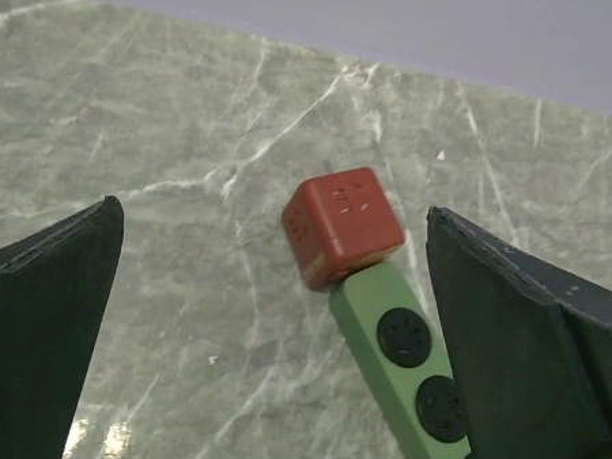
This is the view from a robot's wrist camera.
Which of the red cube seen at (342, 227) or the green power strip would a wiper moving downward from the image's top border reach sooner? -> the red cube
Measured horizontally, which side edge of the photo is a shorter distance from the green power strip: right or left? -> right
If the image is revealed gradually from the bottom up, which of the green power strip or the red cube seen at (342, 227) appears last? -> the red cube
